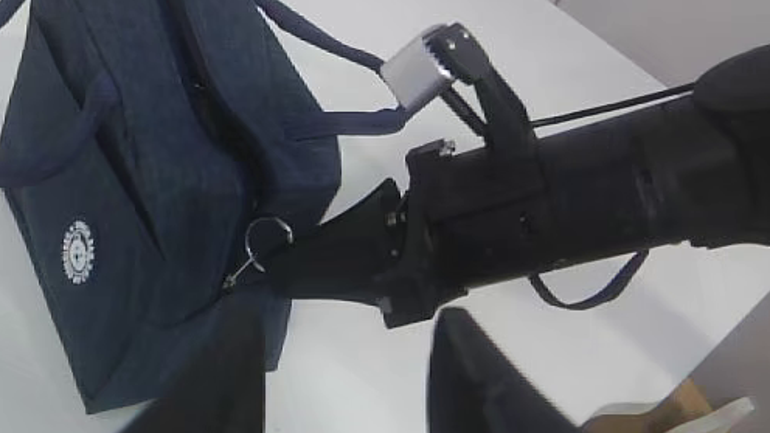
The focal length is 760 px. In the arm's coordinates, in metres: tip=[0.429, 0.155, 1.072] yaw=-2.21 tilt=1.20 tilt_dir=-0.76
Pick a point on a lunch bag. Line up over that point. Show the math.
Lunch bag: at (131, 171)
Spot straight below the gripper: below the picture
Gap right in the picture ~ -0.051 m
Gap up in the picture ~ 0.190 m
Picture right, in the arm's axes = (cos(yaw), sin(yaw)) = (cos(-2.21), sin(-2.21)) = (-0.597, -0.803)
Picture up, in the arm's axes = (-sin(yaw), cos(yaw)) = (0.803, -0.597)
Move = gap right * picture right + gap up * picture up = -0.051 * (-0.597, -0.803) + 0.190 * (0.803, -0.597) = (0.183, -0.072) m
New position = tip + move = (0.429, 0.155) + (0.183, -0.072) = (0.612, 0.083) m
Length of the move = sqrt(0.183**2 + (-0.072)**2) = 0.197 m
Lined up to begin with (within 0.02 m)? 0.197 >= 0.02, so no
